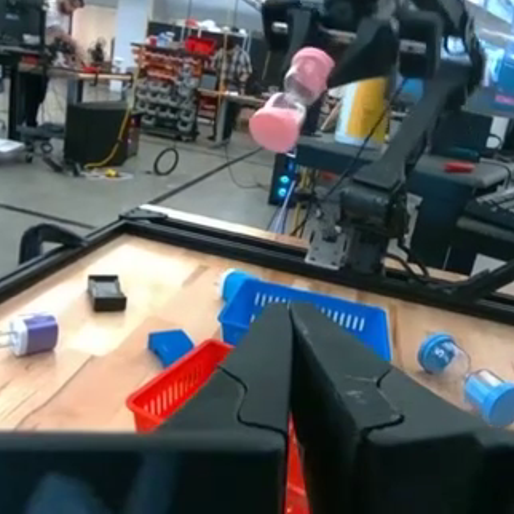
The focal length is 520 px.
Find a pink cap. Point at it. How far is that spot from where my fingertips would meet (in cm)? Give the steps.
Where the fingertips would meet: at (288, 321), depth: about 11.0 cm
Pink cap: at (312, 61), depth: about 47.4 cm
Forward = object depth - fingertip depth = 47.4 - 11.0 = 36.4 cm
Right of the fingertips: about 5.5 cm
Down from the fingertips: about -17.5 cm
Straight-line distance = sqrt(forward^2 + right^2 + down^2) = sqrt(36.4^2 + 5.5^2 + (-17.5)^2) = 40.8 cm
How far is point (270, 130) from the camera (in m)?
0.433
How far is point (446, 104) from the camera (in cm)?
77.4
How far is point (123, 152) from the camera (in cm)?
473.6
